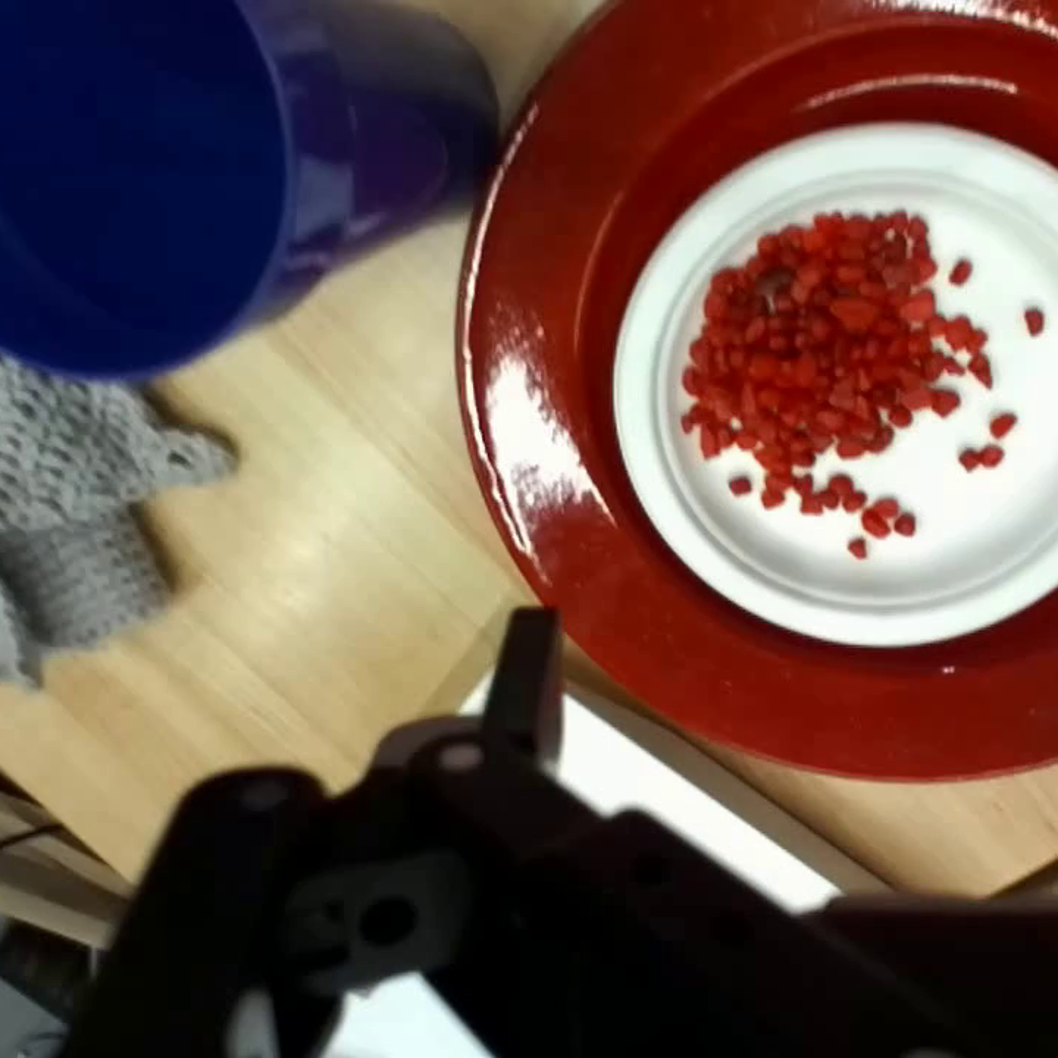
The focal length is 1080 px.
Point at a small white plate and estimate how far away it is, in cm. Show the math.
Location: (1017, 519)
Endpoints: (808, 137), (972, 629)
Size in the image = sqrt((972 - 808)^2 + (629 - 137)^2) = 519 px
Actual size: about 15.1 cm
Depth = focal length * actual size / size in the image = 1080 * 15.1 / 519 = 31.4 cm
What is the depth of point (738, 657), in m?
0.35
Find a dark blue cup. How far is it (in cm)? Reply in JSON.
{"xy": [128, 159], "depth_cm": 24.1}
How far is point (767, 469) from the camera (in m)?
0.33
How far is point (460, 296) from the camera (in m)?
0.31
